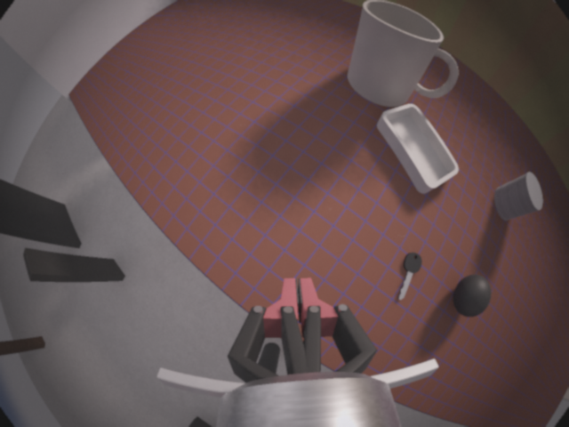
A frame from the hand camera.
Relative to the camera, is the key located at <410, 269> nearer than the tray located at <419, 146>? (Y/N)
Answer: Y
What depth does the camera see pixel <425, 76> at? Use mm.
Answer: approximately 226 millimetres
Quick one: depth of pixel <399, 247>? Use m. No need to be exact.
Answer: approximately 0.18 metres
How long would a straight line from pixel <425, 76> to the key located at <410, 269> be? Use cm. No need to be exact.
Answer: approximately 28 centimetres
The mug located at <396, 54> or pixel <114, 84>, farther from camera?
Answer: pixel <114, 84>
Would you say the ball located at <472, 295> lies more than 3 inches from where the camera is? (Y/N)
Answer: Y
